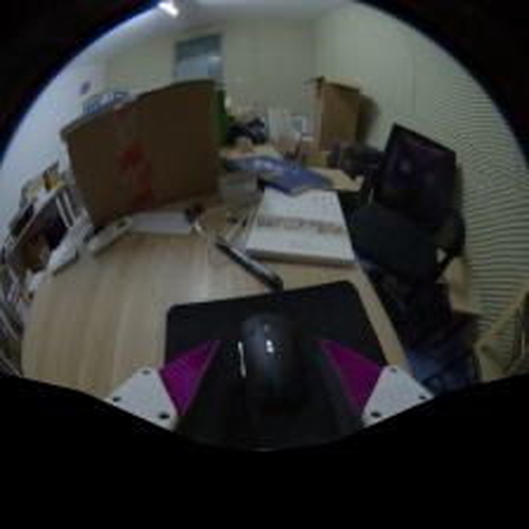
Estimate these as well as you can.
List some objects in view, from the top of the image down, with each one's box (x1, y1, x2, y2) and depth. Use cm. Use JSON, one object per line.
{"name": "brown cardboard box", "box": [307, 76, 361, 151], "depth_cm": 150.1}
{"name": "brown cardboard box", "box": [64, 80, 220, 224], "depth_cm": 36.7}
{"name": "black office chair", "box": [347, 125, 465, 316], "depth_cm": 89.3}
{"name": "brown cardboard box", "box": [276, 135, 300, 161], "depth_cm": 245.3}
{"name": "clear plastic container", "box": [236, 137, 253, 154], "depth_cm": 82.0}
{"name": "brown cardboard box", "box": [295, 139, 331, 168], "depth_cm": 205.3}
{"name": "blue book", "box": [224, 156, 333, 196], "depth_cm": 53.8}
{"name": "white book", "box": [246, 187, 354, 264], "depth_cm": 36.0}
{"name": "white paper sheet", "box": [132, 213, 194, 234], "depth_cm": 41.1}
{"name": "white power strip", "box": [87, 217, 135, 255], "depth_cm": 38.5}
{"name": "black marker pen", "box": [215, 236, 283, 290], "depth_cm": 28.1}
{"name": "black mouse pad", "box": [165, 281, 387, 449], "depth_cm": 16.5}
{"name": "black computer mouse", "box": [239, 314, 307, 413], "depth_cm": 16.9}

